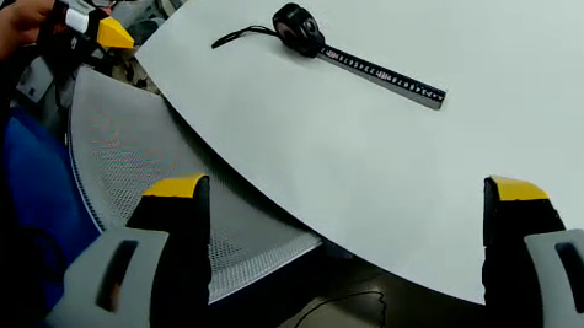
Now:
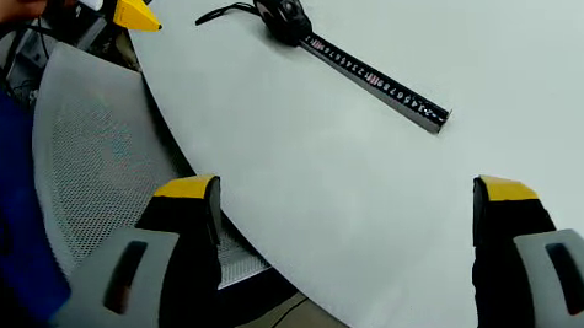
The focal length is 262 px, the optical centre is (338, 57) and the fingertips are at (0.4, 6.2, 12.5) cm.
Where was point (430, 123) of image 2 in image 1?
[432, 102]
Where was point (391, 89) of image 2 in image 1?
[398, 81]
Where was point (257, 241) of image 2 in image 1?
[302, 218]
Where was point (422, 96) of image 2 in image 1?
[423, 83]
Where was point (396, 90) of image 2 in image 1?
[402, 81]
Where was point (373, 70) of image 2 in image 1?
[382, 68]
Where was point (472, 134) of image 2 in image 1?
[466, 107]
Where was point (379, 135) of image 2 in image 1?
[393, 117]
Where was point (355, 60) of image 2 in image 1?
[367, 63]
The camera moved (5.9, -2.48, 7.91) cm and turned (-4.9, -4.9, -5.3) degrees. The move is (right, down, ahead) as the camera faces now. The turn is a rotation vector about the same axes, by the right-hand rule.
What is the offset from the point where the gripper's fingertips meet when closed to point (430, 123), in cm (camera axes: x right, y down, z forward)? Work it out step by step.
Match in image 1: (432, 102)
Lens distortion: small
With the camera's turn undone = (432, 102) rotated by (4.9, 4.9, 5.3) degrees = (453, 90)
Disparity in y = 90 - 123 = -33 px
Pixels from centre = 90 - 57 = 33 px
Depth = (focal length * move down - pixels from centre * move ahead) / disparity = (262 * (-2.48) - 33 * 7.91) / (-33) = (-649.76 - 261.03) / (-33) = -910.79 / (-33) = 27.6 cm
Right of the camera ≈ 10.4 cm
Down from the camera ≈ 7.5 cm
From the fingertips = (right, down, depth) - fingertips = (10.4, 7.5, 27.6) - (0.4, 6.2, 12.5) = (10.0, 1.3, 15.1) cm
Between the fingers? no
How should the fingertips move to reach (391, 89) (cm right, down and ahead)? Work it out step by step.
Match in image 1: (398, 81)
Lens distortion: small
With the camera's turn undone = (398, 81) rotated by (4.9, 4.9, 5.3) degrees = (420, 65)
Disparity in x = 420 - 391 = 29 px
Pixels from centre = 420 - 338 = 82 px
Depth = (focal length * move right - pixels from centre * move ahead) / disparity = (262 * 5.9 - 82 * 7.91) / 29 = (1545.8 - 648.62) / 29 = 897.18 / 29 = 30.9 cm
Right of the camera = (x - centre x) * depth / focal length = (391 - 338) * 30.9 / 262 = 6.3 cm
Down from the camera = (y - centre y) * depth / focal length = (89 - 57) * 30.9 / 262 = 3.8 cm
From the fingertips = (right, down, depth) - fingertips = (6.3, 3.8, 30.9) - (0.4, 6.2, 12.5) = (5.9, -2.4, 18.4) cm
Between the fingers? no
